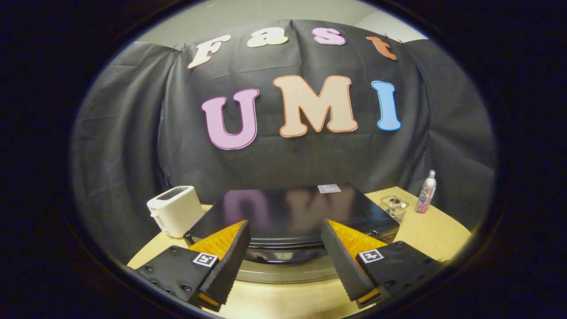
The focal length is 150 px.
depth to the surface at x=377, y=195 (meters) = 0.61
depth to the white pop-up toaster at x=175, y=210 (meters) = 0.34
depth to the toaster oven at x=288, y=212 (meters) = 0.24
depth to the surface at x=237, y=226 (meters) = 0.13
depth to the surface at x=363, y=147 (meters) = 0.62
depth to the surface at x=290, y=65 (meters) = 0.53
